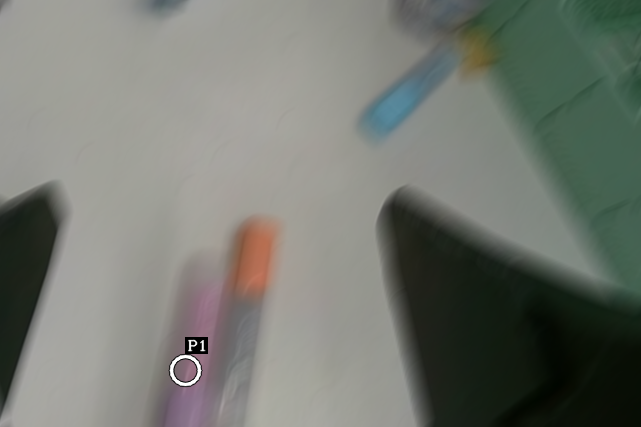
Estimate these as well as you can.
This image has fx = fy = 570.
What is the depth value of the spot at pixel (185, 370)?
~301 mm
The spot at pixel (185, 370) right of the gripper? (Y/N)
N
